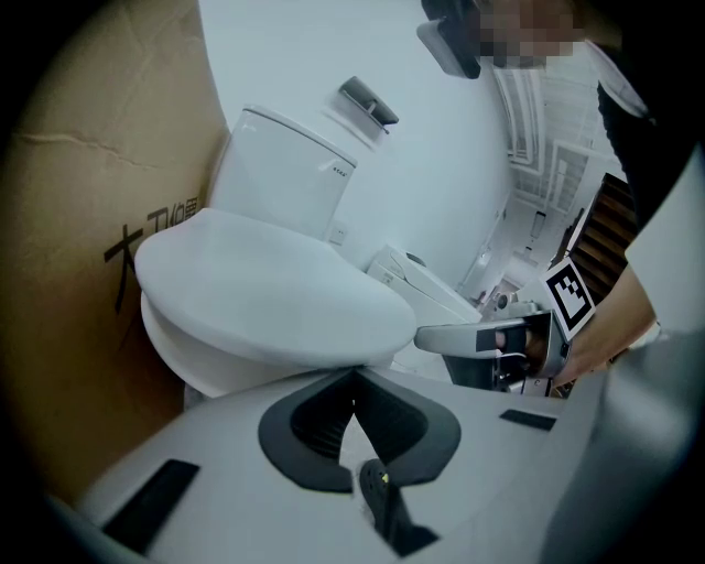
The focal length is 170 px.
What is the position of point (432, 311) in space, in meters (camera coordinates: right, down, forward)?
(0.373, 0.129, 0.718)

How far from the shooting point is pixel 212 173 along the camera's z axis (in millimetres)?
300

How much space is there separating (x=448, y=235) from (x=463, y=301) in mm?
961

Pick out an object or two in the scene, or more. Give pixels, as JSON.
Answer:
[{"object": "bowl", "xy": [176, 353]}, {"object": "box", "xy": [99, 221]}]

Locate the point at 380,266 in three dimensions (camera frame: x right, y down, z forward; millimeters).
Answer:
(163, -96, 916)

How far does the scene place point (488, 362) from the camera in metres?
0.137

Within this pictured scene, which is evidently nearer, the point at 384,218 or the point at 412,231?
the point at 384,218

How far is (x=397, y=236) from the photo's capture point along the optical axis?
1074 mm

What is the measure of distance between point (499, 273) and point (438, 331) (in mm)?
6066

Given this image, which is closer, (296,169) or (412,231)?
(296,169)

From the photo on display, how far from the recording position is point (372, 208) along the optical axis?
86.6 cm

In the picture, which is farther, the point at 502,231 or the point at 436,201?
the point at 502,231

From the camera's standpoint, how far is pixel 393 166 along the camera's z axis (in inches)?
31.12

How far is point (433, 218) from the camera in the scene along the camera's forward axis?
1192 mm

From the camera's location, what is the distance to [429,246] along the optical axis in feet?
4.406

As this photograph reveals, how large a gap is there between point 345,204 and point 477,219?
6.024 feet

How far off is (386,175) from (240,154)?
28.67 inches

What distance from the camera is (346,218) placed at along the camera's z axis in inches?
32.22
